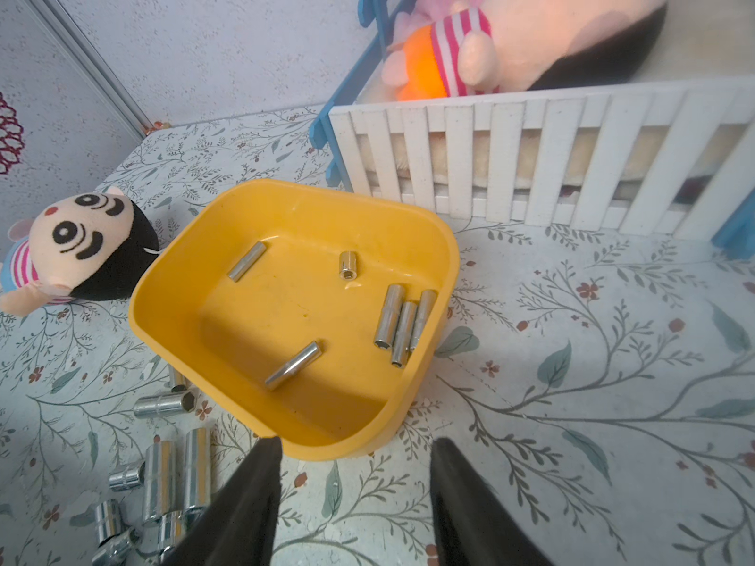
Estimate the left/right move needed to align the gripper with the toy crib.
6.6 inches to the right

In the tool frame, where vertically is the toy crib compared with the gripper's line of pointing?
3.4 inches up

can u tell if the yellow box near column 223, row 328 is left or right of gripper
Left

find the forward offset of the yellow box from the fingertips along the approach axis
Around 7.2 inches

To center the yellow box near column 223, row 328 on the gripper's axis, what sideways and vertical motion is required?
4.9 inches to the left, 3.4 inches down

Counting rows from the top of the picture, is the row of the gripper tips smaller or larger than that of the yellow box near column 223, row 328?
Larger

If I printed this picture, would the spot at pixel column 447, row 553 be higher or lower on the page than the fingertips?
Lower

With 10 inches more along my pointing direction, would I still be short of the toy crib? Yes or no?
No

